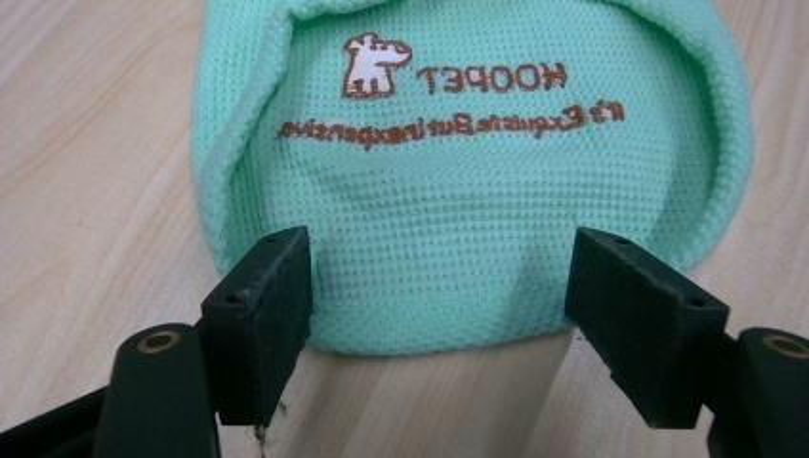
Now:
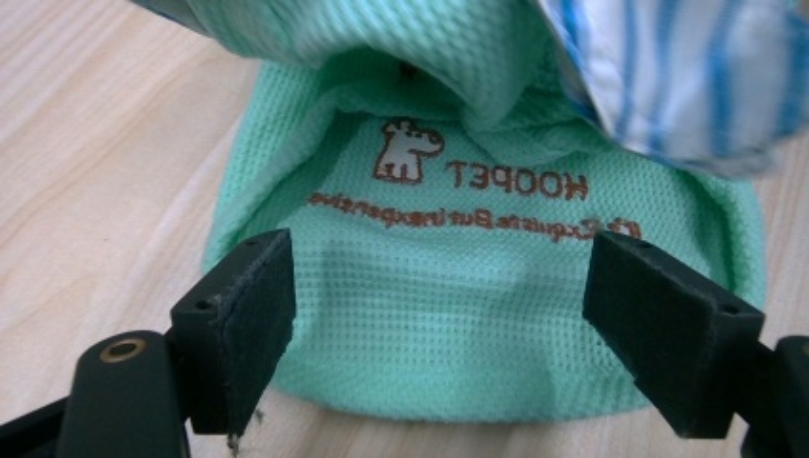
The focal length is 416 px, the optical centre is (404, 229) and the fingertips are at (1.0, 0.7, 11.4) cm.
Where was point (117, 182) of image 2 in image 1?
[90, 161]
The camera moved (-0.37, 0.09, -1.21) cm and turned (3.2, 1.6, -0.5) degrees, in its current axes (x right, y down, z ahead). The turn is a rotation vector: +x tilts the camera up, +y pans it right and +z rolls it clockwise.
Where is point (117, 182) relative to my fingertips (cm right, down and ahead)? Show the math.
In image 1: (90, 161)
Lens distortion: small
With the camera's turn undone = (90, 161) rotated by (-3.2, -1.6, 0.5) degrees = (74, 181)
Disparity in x = 74 - 117 = -43 px
Pixels from centre = 74 - 404 = -330 px
Depth = (focal length * move right - pixels from centre * move ahead) / disparity = (416 * (-0.37) - (-330) * (-1.21)) / (-43) = (-153.92 - 399.3) / (-43) = -553.22 / (-43) = 12.9 cm
Right of the camera = (x - centre x) * depth / focal length = (117 - 404) * 12.9 / 416 = -8.9 cm
Down from the camera = (y - centre y) * depth / focal length = (182 - 229) * 12.9 / 416 = -1.5 cm
From the fingertips = (right, down, depth) - fingertips = (-8.9, -1.5, 12.9) - (1.0, 0.7, 11.4) = (-9.9, -2.2, 1.5) cm
Between the fingers? no
